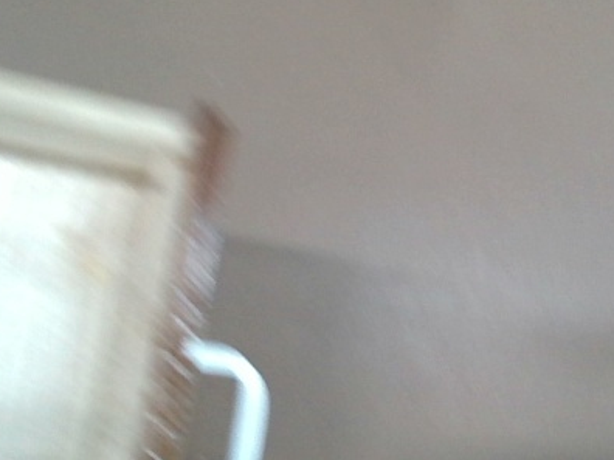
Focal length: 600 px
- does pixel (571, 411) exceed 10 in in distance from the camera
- Yes.
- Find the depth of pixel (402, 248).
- Approximately 15.7 in.
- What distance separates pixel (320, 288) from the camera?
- Approximately 15.2 in.
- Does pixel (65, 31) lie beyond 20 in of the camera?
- No.
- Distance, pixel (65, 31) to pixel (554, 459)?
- Approximately 16.6 in.
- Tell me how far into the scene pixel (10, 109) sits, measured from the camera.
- Approximately 14.8 in.
